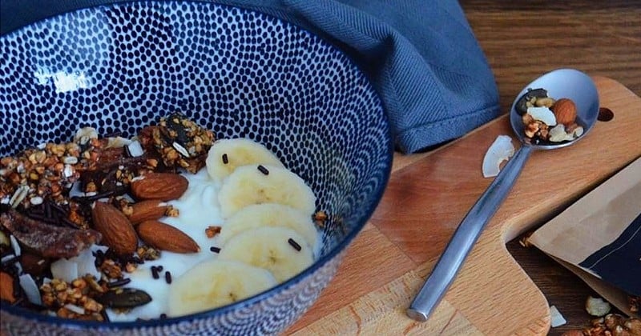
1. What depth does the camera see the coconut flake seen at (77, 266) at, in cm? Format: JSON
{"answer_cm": 46.3}
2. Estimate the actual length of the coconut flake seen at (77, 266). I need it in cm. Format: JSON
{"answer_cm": 2.2}
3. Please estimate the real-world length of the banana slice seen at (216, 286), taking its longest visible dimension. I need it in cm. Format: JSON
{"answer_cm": 3.8}
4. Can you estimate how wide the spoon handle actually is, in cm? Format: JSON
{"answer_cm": 0.8}
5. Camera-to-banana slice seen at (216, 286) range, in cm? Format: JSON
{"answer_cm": 45.4}
